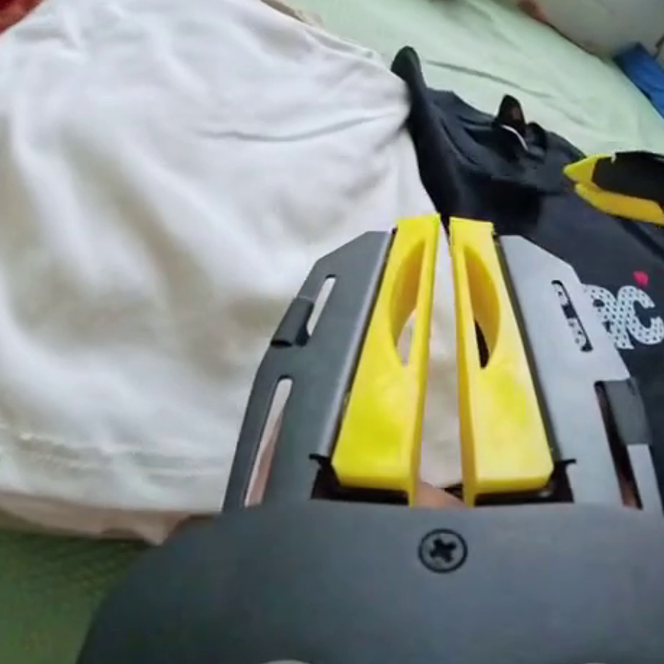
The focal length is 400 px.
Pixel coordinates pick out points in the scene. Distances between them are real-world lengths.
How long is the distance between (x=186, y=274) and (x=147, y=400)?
56 mm

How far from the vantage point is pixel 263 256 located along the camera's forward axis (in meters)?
0.209

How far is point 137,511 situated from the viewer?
5.97 inches

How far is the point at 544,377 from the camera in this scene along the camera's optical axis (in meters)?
0.073

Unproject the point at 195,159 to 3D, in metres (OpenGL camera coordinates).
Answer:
(-0.074, 0.083, -0.194)

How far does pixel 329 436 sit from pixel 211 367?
0.119m

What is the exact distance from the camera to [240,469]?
7.6 centimetres

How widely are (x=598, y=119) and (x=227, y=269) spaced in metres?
1.137

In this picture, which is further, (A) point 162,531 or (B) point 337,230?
(B) point 337,230

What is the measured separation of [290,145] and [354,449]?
0.740 ft

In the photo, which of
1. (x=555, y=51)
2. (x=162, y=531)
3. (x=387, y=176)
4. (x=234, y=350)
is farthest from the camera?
(x=555, y=51)

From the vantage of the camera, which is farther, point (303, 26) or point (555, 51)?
point (555, 51)

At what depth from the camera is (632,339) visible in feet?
1.413

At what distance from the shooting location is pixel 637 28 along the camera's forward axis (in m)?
1.287

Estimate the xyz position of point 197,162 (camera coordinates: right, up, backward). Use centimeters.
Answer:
(-7.3, 8.2, -19.5)

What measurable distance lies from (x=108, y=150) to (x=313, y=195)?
12.5 centimetres

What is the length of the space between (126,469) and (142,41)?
22.1 cm

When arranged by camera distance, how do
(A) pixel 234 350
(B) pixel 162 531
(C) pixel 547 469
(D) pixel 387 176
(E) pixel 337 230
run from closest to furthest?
(C) pixel 547 469, (B) pixel 162 531, (A) pixel 234 350, (E) pixel 337 230, (D) pixel 387 176

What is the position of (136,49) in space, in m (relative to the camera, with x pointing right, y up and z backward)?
(-0.124, 0.148, -0.187)

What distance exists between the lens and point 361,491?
71mm

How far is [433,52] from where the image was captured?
64.2 cm

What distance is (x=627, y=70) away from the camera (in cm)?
137.1

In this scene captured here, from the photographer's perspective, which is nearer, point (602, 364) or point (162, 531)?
point (602, 364)
